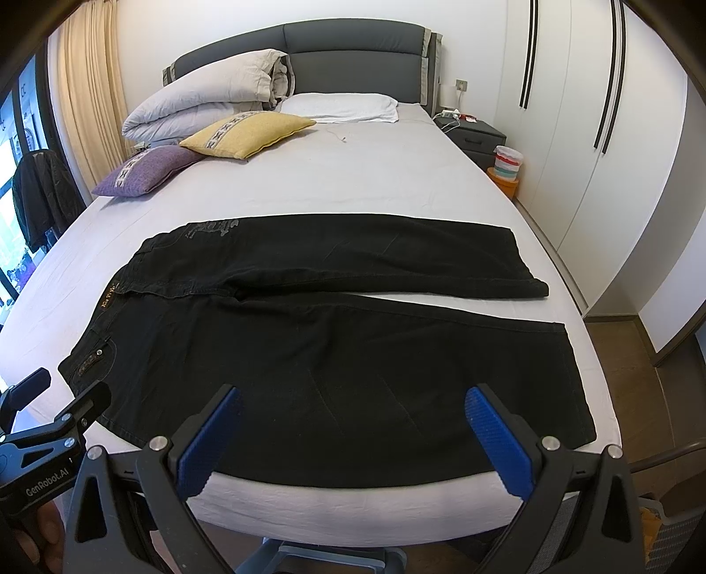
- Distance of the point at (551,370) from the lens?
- 0.296 m.
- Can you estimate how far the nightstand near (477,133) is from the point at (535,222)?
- 0.770 m.
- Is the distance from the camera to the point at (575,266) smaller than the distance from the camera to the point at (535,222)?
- Yes.
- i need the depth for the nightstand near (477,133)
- 1.523 m.
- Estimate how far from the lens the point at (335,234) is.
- 0.454 m.
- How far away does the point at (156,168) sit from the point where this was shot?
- 0.711 m.
